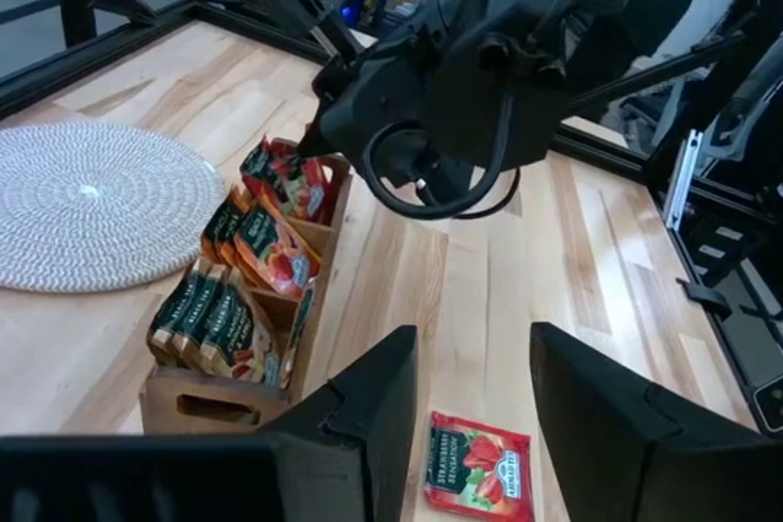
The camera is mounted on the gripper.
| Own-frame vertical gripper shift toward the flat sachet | down |
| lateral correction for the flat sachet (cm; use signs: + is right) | 1.9 |
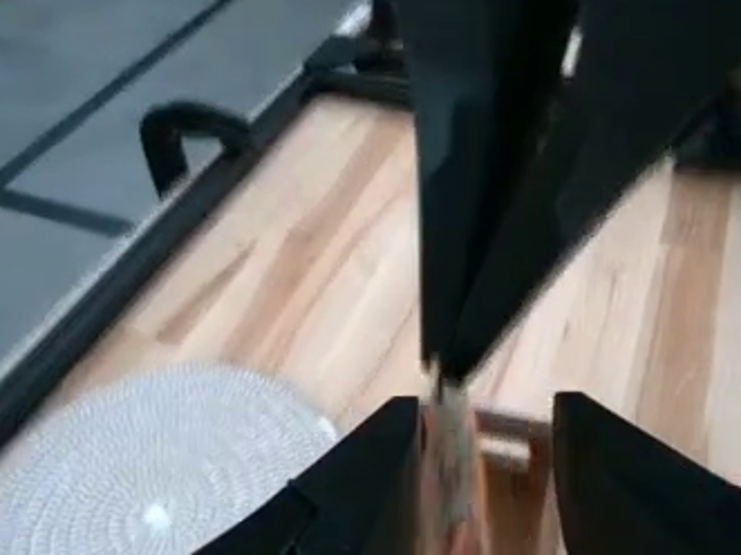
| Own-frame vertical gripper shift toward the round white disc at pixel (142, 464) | down |
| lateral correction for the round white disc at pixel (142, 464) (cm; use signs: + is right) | -15.9 |
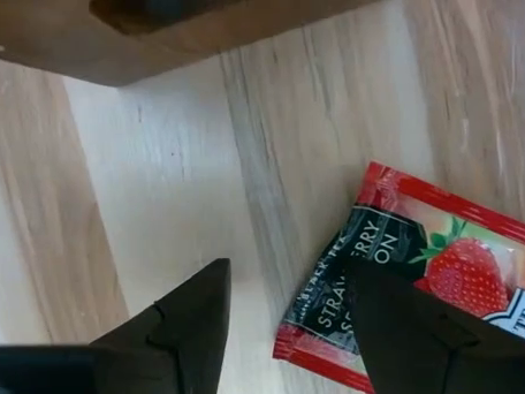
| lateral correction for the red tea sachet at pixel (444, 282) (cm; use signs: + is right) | 4.3 |
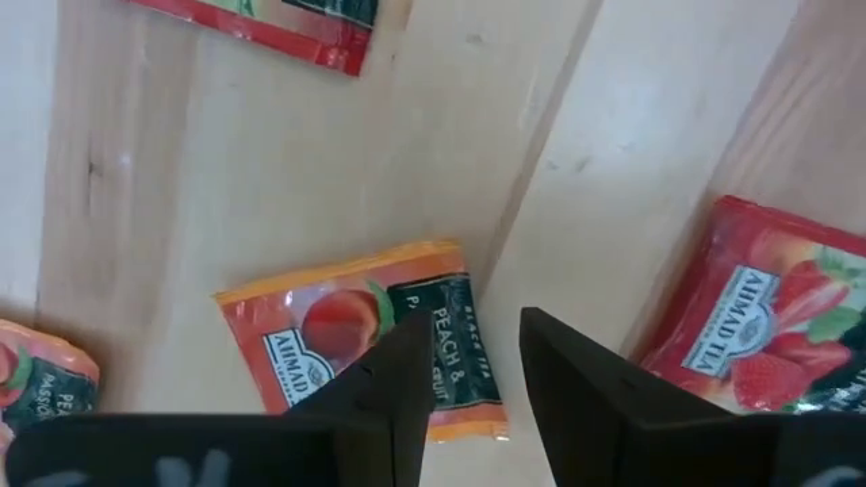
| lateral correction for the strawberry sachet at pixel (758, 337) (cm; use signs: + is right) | 7.8 |
